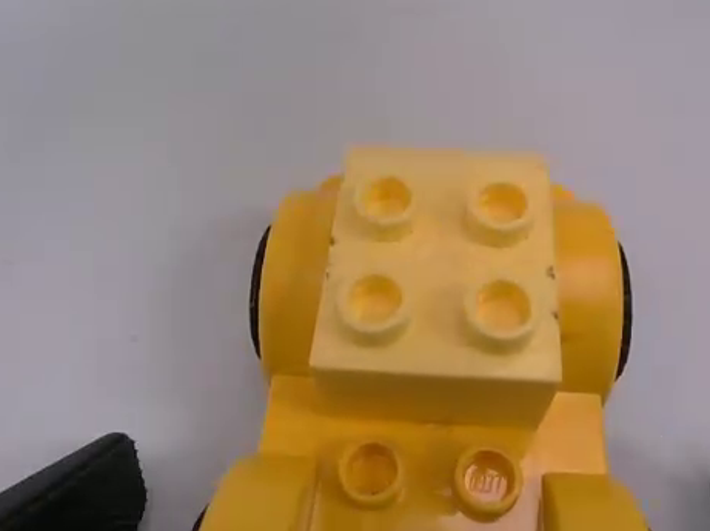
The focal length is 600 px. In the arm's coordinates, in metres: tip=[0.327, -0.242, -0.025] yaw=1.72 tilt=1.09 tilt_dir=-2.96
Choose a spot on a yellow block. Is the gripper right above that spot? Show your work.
Yellow block: pixel (436, 323)
Where the gripper would land: (430, 464)
Gap right in the image ≈ 0.003 m
Gap up in the image ≈ 0.011 m
Image right, in the arm's axes = (cos(yaw), sin(yaw)) = (cos(1.72), sin(1.72)) = (-0.149, 0.989)
Image up, in the arm's axes = (-sin(yaw), cos(yaw)) = (-0.989, -0.149)
Move = gap right · image right + gap up · image up = 0.003 · (-0.149, 0.989) + 0.011 · (-0.989, -0.149) = (-0.011, 0.001) m
Goal = tip + move = (0.327, -0.242) + (-0.011, 0.001) = (0.316, -0.241) m
Length of the move = √((-0.011)² + 0.001²) = 0.011 m
Lined up (within 0.02 m)? 0.011 < 0.02, so yes
